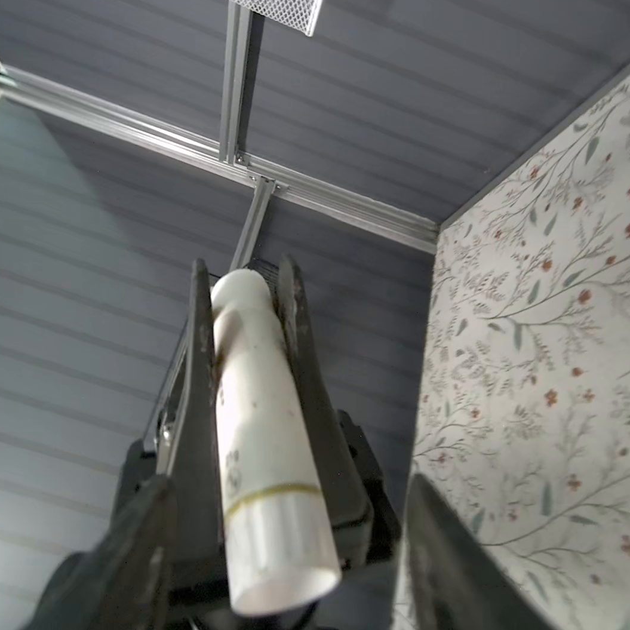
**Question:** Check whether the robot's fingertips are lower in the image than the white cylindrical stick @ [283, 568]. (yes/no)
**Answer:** no

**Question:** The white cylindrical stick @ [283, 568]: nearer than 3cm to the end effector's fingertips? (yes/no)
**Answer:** yes

